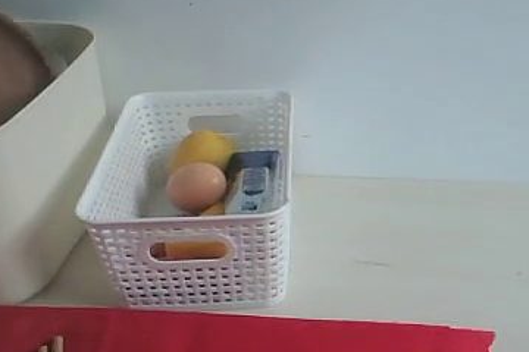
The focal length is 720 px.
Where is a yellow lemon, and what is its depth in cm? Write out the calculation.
Location: (204, 147)
Edges: (175, 150), (233, 148)
Span in the image = √((233 − 175)² + (150 − 148)²) = 58 px
Physical span ≈ 5.1 cm
Distance = focal length × physical span / span in the image = 720 × 5.1 / 58 = 63.3 cm
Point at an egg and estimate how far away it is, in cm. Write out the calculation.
Location: (197, 184)
Edges: (166, 188), (225, 188)
Span in the image = 225 − 166 = 59 px
Physical span ≈ 5.1 cm
Distance = focal length × physical span / span in the image = 720 × 5.1 / 59 = 62.2 cm
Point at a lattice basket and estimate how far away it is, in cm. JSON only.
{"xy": [243, 273], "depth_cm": 53.1}
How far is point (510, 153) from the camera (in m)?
0.679
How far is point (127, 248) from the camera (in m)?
0.508
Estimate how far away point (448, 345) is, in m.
0.491
